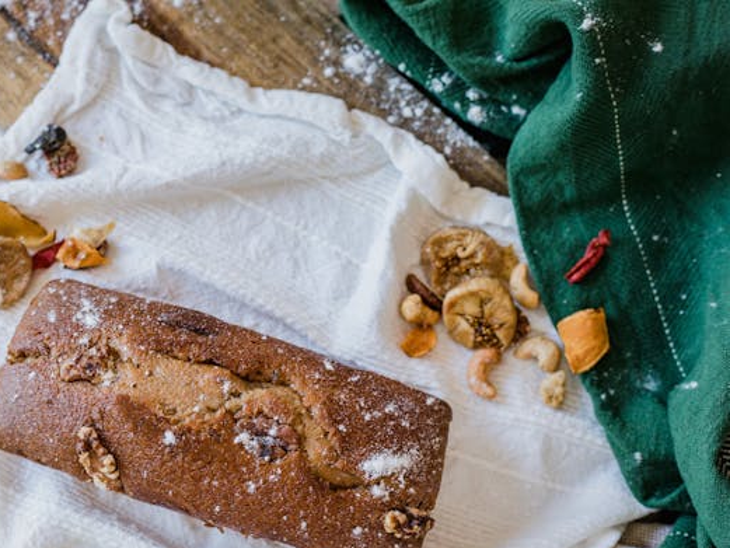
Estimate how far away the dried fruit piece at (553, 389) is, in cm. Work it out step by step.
Edge pixels: (557, 370), (557, 409)
Physical size: about 2.0 cm
Apparent size = 409 - 370 = 39 px
Focal length: about 1500 px
Depth = focal length * physical size / apparent size = 1500 * 2.0 / 39 = 76.9 cm
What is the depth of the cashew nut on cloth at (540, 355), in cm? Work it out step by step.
Edge pixels: (517, 342), (560, 365)
Physical size: about 2.5 cm
Apparent size = sqrt((560 - 517)^2 + (365 - 342)^2) = 49 px
Depth = focal length * physical size / apparent size = 1500 * 2.5 / 49 = 76.5 cm
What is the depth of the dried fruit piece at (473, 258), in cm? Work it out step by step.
Edge pixels: (420, 261), (518, 261)
Physical size: about 5.1 cm
Apparent size = 518 - 420 = 98 px
Depth = focal length * physical size / apparent size = 1500 * 5.1 / 98 = 78.1 cm
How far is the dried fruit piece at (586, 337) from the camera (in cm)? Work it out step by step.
Edge pixels: (576, 311), (593, 367)
Physical size: about 3.0 cm
Apparent size = sqrt((593 - 576)^2 + (367 - 311)^2) = 59 px
Depth = focal length * physical size / apparent size = 1500 * 3.0 / 59 = 76.3 cm
